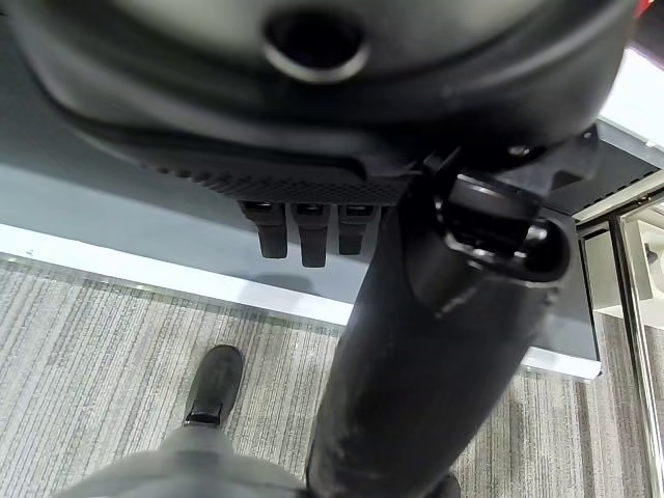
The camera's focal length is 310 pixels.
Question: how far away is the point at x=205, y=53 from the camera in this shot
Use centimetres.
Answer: 4.4 cm

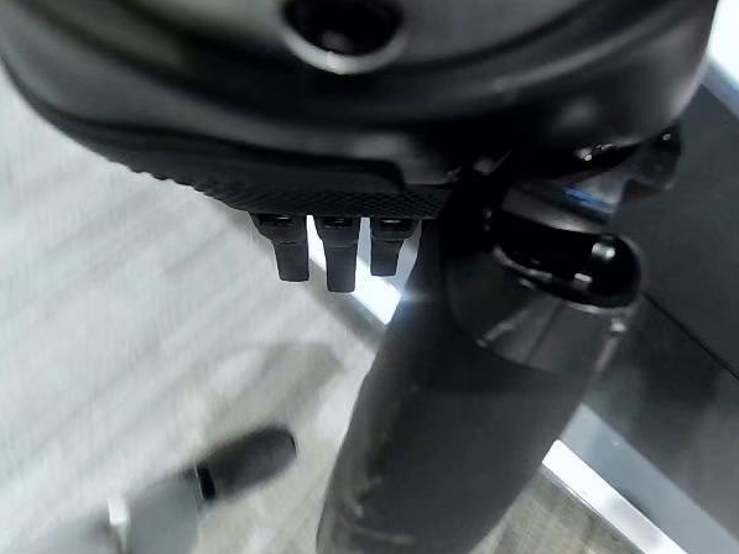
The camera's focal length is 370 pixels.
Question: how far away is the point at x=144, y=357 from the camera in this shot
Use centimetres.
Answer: 53.0 cm

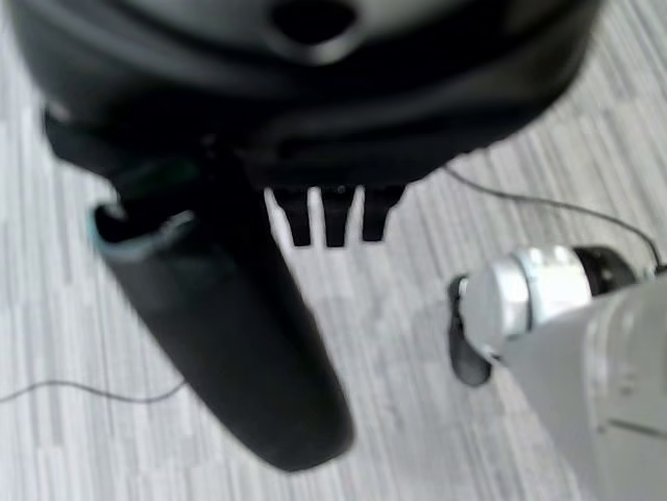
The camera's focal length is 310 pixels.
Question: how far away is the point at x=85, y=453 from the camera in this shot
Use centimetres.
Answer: 70.9 cm

